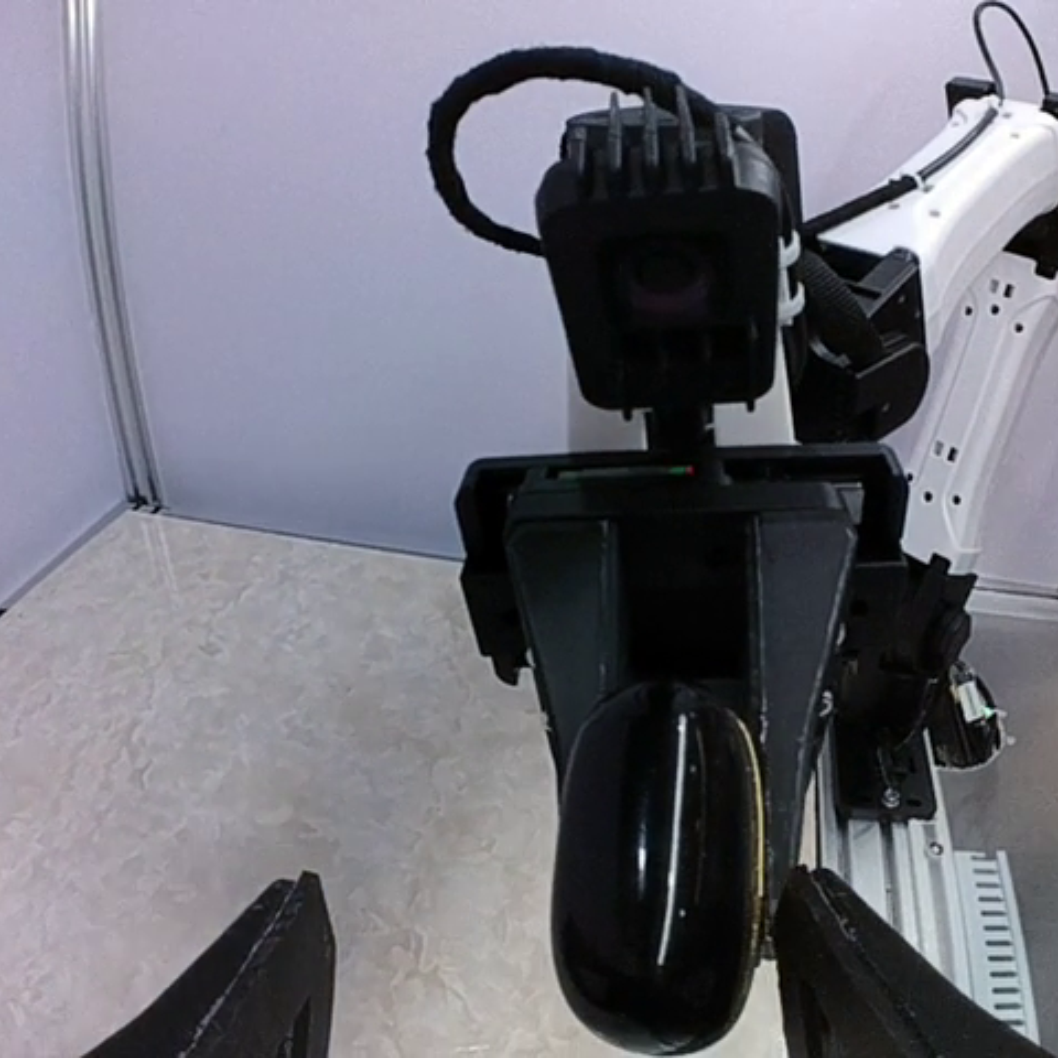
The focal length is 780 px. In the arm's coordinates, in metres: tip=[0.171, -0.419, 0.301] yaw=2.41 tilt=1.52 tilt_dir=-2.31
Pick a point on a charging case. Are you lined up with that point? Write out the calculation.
Charging case: at (662, 871)
Where the gripper would land if it went straight down: (551, 915)
Error right in the picture: about 0.013 m
Error up in the picture: about -0.004 m
Picture right, in the arm's axes = (cos(yaw), sin(yaw)) = (cos(2.41), sin(2.41)) = (-0.744, 0.668)
Picture up, in the arm's axes = (-sin(yaw), cos(yaw)) = (-0.668, -0.744)
Move = error right * picture right + error up * picture up = 0.013 * (-0.744, 0.668) + (-0.004) * (-0.668, -0.744) = (-0.007, 0.012) m
Goal = tip + move = (0.171, -0.419) + (-0.007, 0.012) = (0.164, -0.407) m
Distance to move = sqrt((-0.007)^2 + 0.012^2) = 0.014 m
Lined up (within 0.02 m)? 0.014 < 0.02, so yes
